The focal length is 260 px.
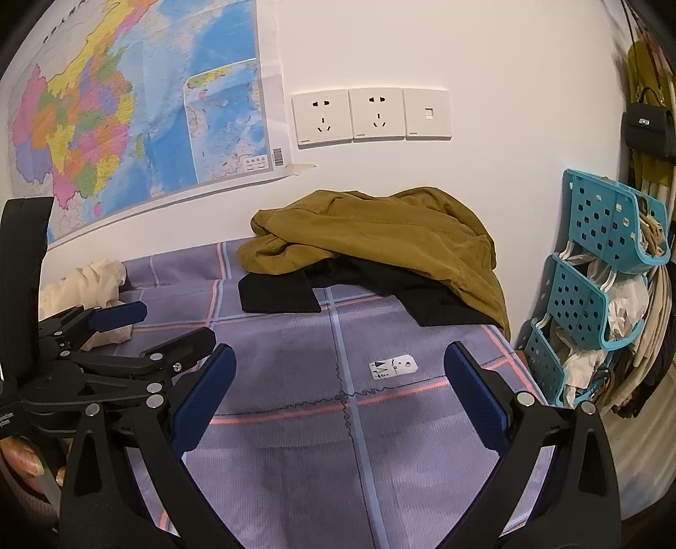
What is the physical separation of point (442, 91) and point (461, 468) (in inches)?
19.26

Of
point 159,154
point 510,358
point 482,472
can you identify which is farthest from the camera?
point 159,154

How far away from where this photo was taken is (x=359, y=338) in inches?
11.68

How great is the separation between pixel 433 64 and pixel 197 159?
0.407 metres

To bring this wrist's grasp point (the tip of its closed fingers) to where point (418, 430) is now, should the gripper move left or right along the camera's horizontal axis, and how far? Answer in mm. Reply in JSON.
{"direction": "right", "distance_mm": 70}

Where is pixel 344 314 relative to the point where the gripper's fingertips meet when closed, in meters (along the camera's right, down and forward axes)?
(0.003, 0.016, 0.197)

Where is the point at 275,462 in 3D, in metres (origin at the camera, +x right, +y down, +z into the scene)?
(-0.058, 0.167, 0.182)

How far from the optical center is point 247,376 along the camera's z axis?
26.1 centimetres

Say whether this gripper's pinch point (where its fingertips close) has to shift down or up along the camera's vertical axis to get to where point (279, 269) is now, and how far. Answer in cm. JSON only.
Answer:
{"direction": "up", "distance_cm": 4.1}

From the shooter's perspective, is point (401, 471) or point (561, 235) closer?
point (401, 471)

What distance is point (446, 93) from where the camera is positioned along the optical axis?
320mm

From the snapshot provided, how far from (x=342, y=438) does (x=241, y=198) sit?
36.9 centimetres

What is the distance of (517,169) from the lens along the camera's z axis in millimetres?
391

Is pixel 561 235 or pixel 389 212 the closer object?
pixel 389 212

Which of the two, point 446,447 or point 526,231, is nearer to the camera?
point 446,447

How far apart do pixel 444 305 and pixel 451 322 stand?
0.074ft

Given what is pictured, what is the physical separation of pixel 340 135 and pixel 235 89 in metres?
0.182

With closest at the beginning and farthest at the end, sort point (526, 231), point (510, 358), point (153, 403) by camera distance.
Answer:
1. point (153, 403)
2. point (510, 358)
3. point (526, 231)

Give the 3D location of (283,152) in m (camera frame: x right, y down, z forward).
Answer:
(-0.088, -0.185, 0.364)

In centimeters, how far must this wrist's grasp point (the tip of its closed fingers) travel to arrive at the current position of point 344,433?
13.2

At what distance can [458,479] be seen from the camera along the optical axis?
0.502ft

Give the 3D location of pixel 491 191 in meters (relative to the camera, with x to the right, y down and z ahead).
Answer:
(0.283, -0.154, 0.416)

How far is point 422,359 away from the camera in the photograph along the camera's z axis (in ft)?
0.866

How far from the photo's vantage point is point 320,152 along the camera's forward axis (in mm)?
369

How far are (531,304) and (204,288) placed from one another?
2.515ft

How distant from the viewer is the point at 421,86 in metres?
0.317

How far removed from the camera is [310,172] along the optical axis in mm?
385
